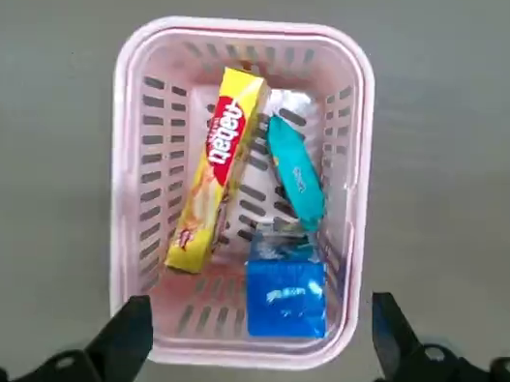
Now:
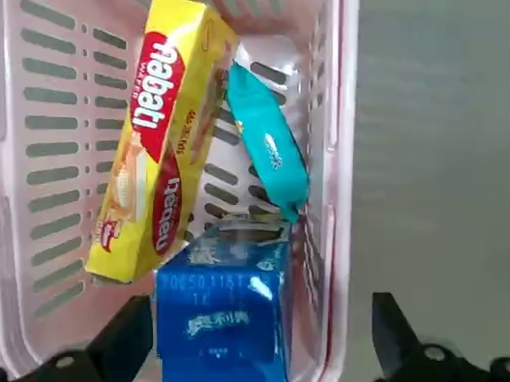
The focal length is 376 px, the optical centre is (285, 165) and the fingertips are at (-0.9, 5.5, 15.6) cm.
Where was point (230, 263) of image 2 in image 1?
[291, 258]
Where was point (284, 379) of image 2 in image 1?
[325, 330]
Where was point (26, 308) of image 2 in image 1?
[137, 287]
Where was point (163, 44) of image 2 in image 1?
[231, 105]
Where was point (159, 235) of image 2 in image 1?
[214, 239]
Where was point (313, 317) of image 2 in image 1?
[332, 297]
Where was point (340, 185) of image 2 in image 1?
[358, 209]
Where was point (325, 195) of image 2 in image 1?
[348, 216]
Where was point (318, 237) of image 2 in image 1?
[338, 242]
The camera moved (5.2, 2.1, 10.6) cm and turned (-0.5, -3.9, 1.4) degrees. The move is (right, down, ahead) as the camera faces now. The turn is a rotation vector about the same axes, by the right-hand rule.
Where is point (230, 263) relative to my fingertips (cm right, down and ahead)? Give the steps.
Same point in image 1: (291, 258)
Lens distortion: small
Corrected for the turn = (291, 258) rotated by (0.5, 3.9, -1.4) degrees = (319, 254)
Disparity in x = 319 - 230 = 89 px
Pixels from centre = 319 - 285 = 34 px
Depth = (focal length * move right - pixels from centre * move ahead) / disparity = (376 * 5.2 - 34 * 10.6) / 89 = (1955.2 - 360.4) / 89 = 1594.8 / 89 = 17.9 cm
Right of the camera = (x - centre x) * depth / focal length = (230 - 285) * 17.9 / 376 = -2.6 cm
Down from the camera = (y - centre y) * depth / focal length = (263 - 165) * 17.9 / 376 = 4.7 cm
From the fingertips = (right, down, depth) - fingertips = (-2.6, 4.7, 17.9) - (-0.9, 5.5, 15.6) = (-1.7, -0.8, 2.3) cm
Between the fingers? no
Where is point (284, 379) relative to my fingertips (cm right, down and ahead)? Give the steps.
Same point in image 1: (325, 330)
Lens distortion: small
Corrected for the turn = (325, 330) rotated by (0.5, 3.9, -1.4) degrees = (355, 326)
Disparity in x = 355 - 284 = 71 px
Pixels from centre = 355 - 285 = 70 px
Depth = (focal length * move right - pixels from centre * move ahead) / disparity = (376 * 5.2 - 70 * 10.6) / 71 = (1955.2 - 742) / 71 = 1213.2 / 71 = 17.1 cm
Right of the camera = (x - centre x) * depth / focal length = (284 - 285) * 17.1 / 376 = 0.0 cm
Down from the camera = (y - centre y) * depth / focal length = (379 - 165) * 17.1 / 376 = 9.7 cm
From the fingertips = (right, down, depth) - fingertips = (0.0, 9.7, 17.1) - (-0.9, 5.5, 15.6) = (0.9, 4.2, 1.5) cm
Between the fingers? no
